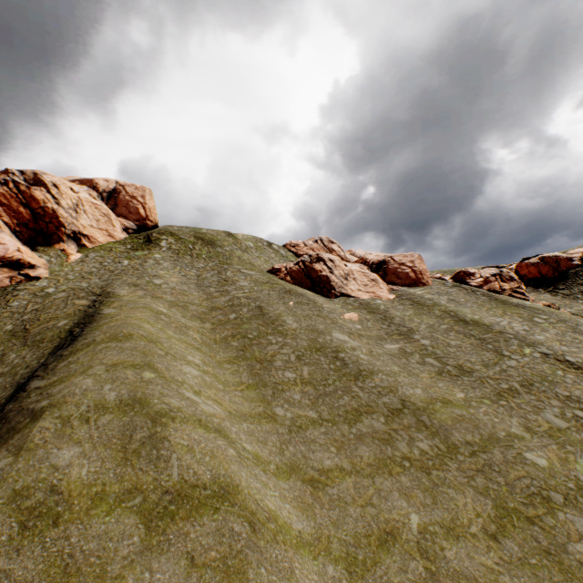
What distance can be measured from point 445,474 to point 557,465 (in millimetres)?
6499

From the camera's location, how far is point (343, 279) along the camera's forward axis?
140 ft

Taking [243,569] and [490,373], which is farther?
[490,373]

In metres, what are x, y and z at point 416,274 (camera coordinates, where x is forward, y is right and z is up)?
(44.50, 19.12, 2.57)

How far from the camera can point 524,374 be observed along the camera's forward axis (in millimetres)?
23234

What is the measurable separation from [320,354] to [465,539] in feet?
44.3

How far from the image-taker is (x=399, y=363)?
80.6ft

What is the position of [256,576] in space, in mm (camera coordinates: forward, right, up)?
(8453, -1017, -8255)

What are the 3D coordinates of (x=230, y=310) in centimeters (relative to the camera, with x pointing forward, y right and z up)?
(3041, -632, -195)

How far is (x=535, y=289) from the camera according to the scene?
4966 centimetres

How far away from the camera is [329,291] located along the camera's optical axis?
39719mm

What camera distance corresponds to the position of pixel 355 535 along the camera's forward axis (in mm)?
11641

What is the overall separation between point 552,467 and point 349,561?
1287cm

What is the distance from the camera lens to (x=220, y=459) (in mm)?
11398

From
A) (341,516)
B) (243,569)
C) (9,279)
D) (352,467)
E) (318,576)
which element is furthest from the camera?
(9,279)

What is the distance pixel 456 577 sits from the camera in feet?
35.3

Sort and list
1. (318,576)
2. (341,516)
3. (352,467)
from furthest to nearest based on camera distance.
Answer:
1. (352,467)
2. (341,516)
3. (318,576)

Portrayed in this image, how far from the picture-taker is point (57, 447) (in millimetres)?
10117

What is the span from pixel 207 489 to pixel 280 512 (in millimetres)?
3072

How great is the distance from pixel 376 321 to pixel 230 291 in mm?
17345

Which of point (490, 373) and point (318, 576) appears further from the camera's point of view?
point (490, 373)

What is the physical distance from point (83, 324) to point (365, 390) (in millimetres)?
21190

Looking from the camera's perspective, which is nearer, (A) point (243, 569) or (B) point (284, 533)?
(A) point (243, 569)
